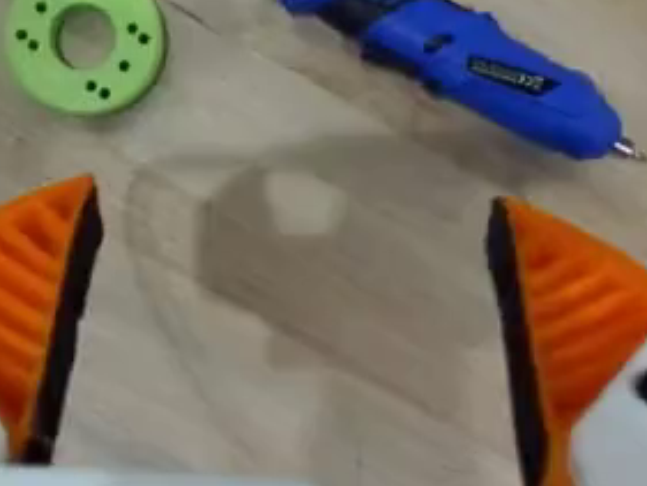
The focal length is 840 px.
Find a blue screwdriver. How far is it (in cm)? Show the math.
Position in the image: (434, 40)
Opposite edges: (452, 97), (492, 16)
Apparent span = sqrt((492 - 452)^2 + (97 - 16)^2) = 90 px
Actual span ≈ 5.0 cm
Depth = focal length * actual span / apparent span = 840 * 5.0 / 90 = 46.7 cm
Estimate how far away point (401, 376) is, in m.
0.501
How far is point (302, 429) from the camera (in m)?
0.499
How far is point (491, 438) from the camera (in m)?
0.502
